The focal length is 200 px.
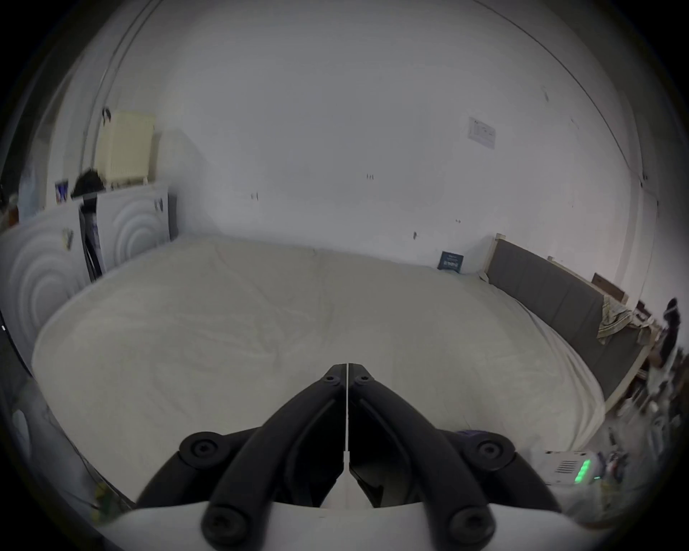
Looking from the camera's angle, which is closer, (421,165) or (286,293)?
(286,293)

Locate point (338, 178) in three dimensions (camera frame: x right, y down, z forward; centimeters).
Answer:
(-3.6, -54.0, 104.8)

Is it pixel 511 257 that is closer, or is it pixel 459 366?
pixel 459 366

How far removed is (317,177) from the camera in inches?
41.05

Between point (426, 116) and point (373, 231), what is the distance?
0.790 metres

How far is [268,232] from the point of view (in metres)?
1.157

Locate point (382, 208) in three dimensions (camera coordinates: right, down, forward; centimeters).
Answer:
(21.6, -38.6, 112.1)

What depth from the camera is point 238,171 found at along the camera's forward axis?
1.002 metres

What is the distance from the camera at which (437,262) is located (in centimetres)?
125.8

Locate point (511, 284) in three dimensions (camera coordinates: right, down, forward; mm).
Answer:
(965, 49, 933)

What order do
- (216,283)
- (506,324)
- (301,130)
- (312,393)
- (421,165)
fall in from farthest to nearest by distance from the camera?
1. (421,165)
2. (301,130)
3. (506,324)
4. (216,283)
5. (312,393)

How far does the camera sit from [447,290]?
90.5 centimetres

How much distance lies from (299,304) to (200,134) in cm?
129.7

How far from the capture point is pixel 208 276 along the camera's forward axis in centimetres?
61.6

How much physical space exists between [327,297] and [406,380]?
0.354 metres

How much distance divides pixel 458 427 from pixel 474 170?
134.7cm

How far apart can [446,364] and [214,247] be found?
1.054 m

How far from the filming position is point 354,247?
1.206 m

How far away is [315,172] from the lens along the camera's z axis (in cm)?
103.2

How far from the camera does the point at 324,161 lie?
1.009 metres

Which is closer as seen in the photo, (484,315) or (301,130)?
(484,315)

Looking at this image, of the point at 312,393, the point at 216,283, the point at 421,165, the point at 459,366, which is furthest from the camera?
the point at 421,165

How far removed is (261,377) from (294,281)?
0.417 meters
